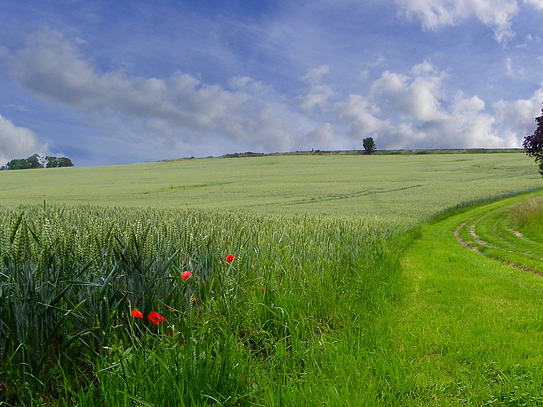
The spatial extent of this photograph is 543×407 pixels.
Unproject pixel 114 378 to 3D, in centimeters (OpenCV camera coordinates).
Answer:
(-93, 104, 251)

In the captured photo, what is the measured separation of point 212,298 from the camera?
145 inches

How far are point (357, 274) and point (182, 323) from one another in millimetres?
2812

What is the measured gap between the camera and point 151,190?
31.4 meters

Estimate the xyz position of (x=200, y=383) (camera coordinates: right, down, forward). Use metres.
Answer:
(-0.45, 1.15, 2.65)

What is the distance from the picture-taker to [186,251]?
4.67 metres

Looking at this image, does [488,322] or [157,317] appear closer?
[157,317]

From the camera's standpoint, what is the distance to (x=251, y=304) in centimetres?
378

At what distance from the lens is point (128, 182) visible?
38505mm

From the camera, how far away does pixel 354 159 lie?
188ft

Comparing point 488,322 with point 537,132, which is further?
point 537,132

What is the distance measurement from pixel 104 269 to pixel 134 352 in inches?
30.4

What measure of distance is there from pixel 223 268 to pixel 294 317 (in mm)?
1086

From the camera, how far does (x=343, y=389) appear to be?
2783 millimetres

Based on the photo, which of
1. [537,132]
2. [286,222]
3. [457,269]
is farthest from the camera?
[537,132]

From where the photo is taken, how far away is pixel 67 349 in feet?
9.48

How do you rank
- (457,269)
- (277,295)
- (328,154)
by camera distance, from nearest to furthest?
1. (277,295)
2. (457,269)
3. (328,154)

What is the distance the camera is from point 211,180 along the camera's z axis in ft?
126

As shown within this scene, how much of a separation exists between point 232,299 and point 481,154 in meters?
65.5

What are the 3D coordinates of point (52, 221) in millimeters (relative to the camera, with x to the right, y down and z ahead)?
(-3755, 316, 7320)

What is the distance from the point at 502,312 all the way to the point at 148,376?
4242mm

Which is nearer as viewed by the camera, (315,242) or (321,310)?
(321,310)

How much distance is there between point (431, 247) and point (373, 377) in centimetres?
863
